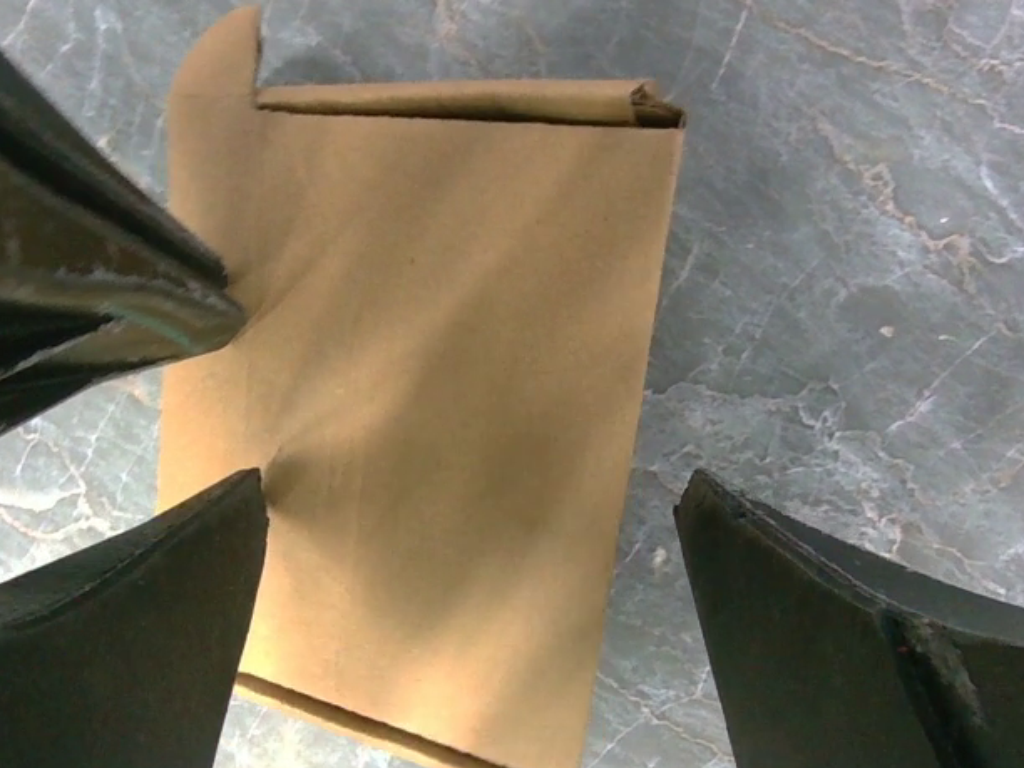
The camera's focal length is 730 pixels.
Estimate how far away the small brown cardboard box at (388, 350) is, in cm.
14.8
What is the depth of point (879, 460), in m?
0.168
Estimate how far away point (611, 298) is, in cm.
12.9
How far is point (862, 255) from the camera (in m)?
0.161
